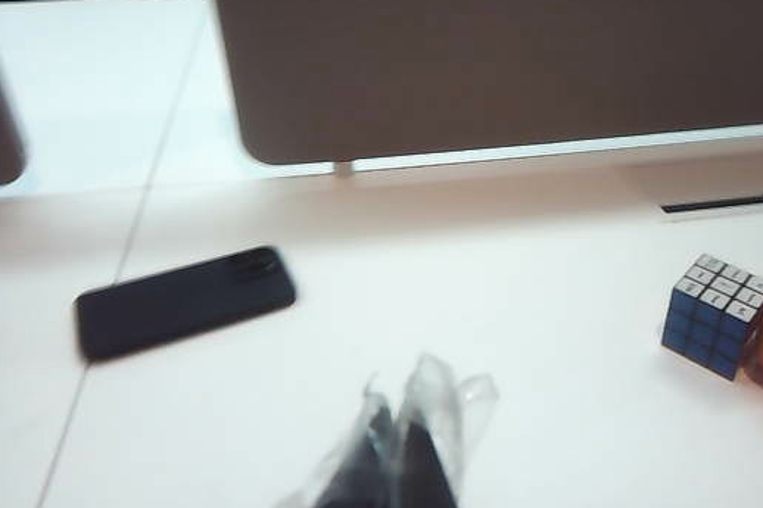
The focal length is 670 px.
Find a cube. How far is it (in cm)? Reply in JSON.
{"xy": [719, 301], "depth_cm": 48.3}
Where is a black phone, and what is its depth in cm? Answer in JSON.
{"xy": [140, 314], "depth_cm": 52.5}
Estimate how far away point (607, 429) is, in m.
0.455
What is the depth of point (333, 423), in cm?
45.4
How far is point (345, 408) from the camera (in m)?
0.465
